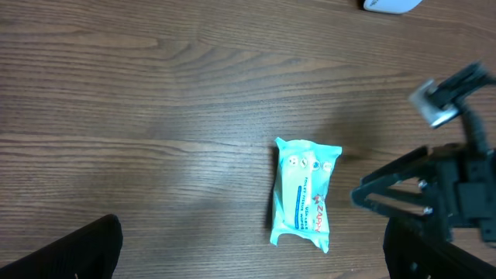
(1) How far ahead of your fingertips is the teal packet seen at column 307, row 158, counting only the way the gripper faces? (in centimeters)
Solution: Roughly 18.1 centimeters.
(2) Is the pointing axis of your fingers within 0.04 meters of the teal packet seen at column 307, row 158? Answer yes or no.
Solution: No.
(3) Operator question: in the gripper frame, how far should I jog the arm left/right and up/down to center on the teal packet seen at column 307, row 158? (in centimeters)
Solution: Right 6.7 centimeters, down 7.4 centimeters.
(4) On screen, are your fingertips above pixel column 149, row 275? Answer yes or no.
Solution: Yes.
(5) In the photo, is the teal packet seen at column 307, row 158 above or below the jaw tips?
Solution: Above.
